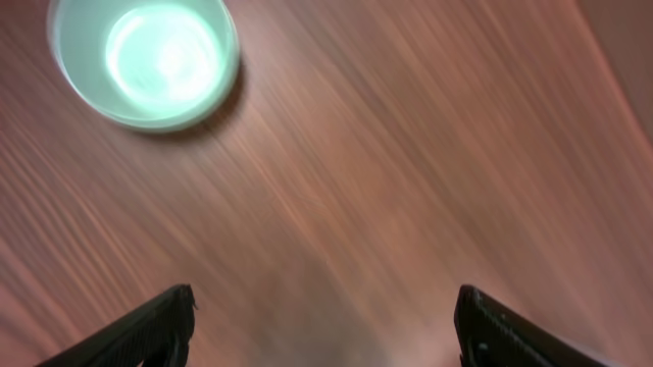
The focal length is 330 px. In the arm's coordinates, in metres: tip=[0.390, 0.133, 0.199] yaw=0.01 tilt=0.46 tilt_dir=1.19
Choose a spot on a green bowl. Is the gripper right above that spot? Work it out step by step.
Green bowl: pixel (146, 52)
Going straight down, the gripper lands at: (283, 212)
Error right in the picture ≈ -0.114 m
Error up in the picture ≈ 0.135 m
Picture right, in the arm's axes = (cos(yaw), sin(yaw)) = (cos(0.01), sin(0.01)) = (1.000, 0.010)
Picture up, in the arm's axes = (-sin(yaw), cos(yaw)) = (-0.010, 1.000)
Move = error right × picture right + error up × picture up = -0.114 × (1.000, 0.010) + 0.135 × (-0.010, 1.000) = (-0.115, 0.134) m
New position = tip + move = (0.390, 0.133) + (-0.115, 0.134) = (0.275, 0.267) m
Distance to move = √((-0.115)² + 0.134²) = 0.177 m
Lined up (within 0.02 m)? 0.177 ≥ 0.02, so no
